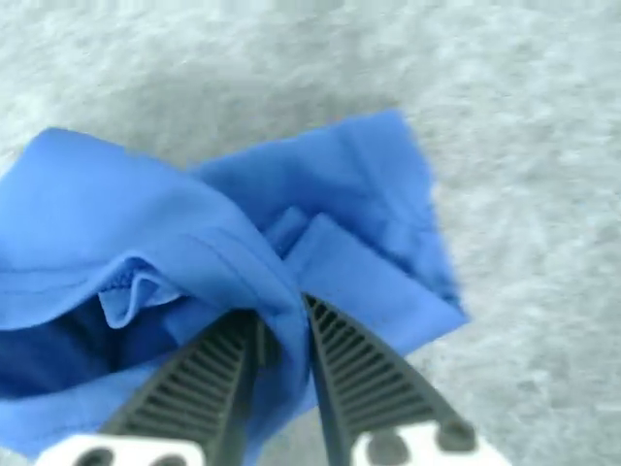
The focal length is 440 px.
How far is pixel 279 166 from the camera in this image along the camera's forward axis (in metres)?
0.20

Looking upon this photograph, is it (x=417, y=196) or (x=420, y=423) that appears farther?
(x=417, y=196)

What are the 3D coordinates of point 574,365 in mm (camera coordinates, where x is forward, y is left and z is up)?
(234, -142, -70)

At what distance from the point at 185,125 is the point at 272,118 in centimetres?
4.4

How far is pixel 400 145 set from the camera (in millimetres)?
204

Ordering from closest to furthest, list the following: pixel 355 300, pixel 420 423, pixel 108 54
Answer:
1. pixel 420 423
2. pixel 355 300
3. pixel 108 54

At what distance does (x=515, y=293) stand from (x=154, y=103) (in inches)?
8.31

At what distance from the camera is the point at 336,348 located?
10.7 cm

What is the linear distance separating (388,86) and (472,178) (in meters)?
0.07

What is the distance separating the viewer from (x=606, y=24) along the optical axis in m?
0.24

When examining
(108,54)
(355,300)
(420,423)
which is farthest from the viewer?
(108,54)

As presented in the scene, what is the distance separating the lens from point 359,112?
0.751 ft

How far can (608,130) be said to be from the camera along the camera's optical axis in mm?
239

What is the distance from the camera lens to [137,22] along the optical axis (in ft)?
0.73

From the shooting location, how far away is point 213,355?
102mm

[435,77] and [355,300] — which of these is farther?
[435,77]

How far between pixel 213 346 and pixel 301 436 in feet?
0.46

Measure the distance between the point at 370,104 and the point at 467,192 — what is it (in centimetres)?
6.9

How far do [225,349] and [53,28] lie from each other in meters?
0.20

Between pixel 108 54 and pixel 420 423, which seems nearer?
pixel 420 423

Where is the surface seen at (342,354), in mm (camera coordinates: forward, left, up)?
(104, -8, -29)

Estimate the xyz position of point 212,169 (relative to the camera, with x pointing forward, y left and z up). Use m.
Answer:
(0.196, 0.043, 0.029)

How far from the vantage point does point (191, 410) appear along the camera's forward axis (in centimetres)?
8.6
